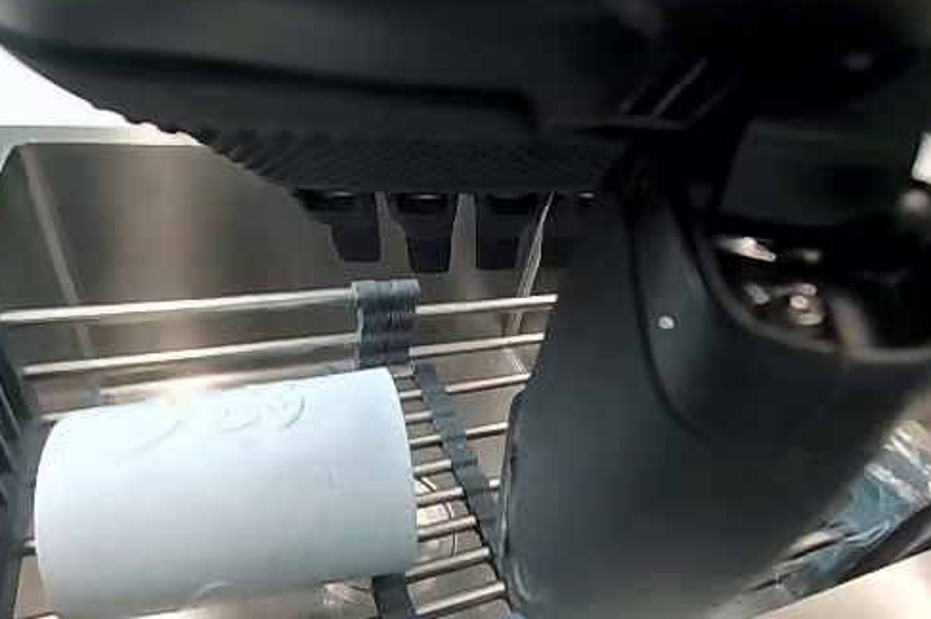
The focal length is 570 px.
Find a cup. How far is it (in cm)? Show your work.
Pixel: (216, 497)
Edges: (204, 392), (238, 598)
Apparent size = sqrt((238 - 204)^2 + (598 - 392)^2) = 209 px
Physical size: about 7.2 cm
Distance from the camera = focal length * physical size / apparent size = 570 * 7.2 / 209 = 19.6 cm
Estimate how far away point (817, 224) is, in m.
0.049
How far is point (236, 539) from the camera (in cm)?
18.6
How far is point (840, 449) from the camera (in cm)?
5.1
